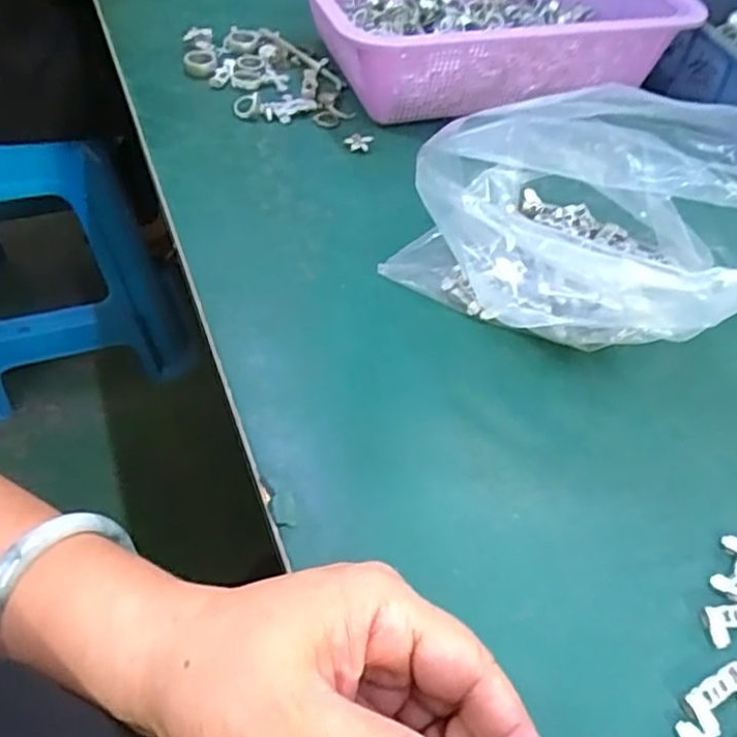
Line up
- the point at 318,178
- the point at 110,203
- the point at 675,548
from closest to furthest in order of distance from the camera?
the point at 675,548, the point at 318,178, the point at 110,203

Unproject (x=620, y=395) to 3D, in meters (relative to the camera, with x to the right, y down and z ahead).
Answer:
(0.138, 0.015, 0.370)

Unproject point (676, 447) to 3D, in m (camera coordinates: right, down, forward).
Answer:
(0.161, 0.041, 0.351)

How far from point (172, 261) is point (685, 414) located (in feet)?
3.252

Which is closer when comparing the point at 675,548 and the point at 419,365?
the point at 675,548

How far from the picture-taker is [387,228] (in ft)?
1.466

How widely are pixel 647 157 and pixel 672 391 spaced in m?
0.128

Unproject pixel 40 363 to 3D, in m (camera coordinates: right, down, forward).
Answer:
(-0.542, -0.008, 1.153)

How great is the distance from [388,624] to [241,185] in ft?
1.153

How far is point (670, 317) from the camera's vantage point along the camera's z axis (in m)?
0.323

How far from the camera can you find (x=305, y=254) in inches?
16.91

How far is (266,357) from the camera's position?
373mm

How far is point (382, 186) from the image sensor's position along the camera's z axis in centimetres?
48.3

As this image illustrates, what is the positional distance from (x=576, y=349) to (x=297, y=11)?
0.455 m

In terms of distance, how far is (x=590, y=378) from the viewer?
14.82 inches

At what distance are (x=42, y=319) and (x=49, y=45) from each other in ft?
1.478

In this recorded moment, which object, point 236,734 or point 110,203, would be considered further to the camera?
point 110,203

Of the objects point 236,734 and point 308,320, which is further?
point 308,320

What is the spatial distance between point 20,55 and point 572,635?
87.5 centimetres

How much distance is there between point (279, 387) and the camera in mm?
360

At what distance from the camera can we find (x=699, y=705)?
0.264 meters

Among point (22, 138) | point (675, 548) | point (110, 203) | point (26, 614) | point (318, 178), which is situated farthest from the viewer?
point (110, 203)

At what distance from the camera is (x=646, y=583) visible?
0.985ft
